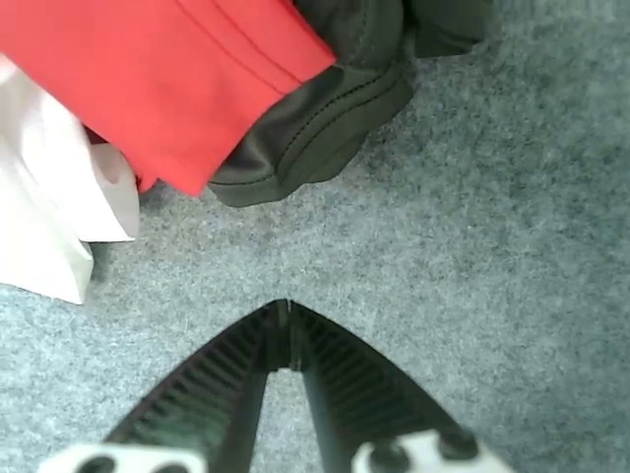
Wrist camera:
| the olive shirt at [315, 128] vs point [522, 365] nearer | The olive shirt at [315, 128]. |
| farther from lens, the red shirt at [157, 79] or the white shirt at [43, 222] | The white shirt. |
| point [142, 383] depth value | 175 millimeters. |
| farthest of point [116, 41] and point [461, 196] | Point [461, 196]. |
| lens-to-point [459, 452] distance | 73 millimeters. |
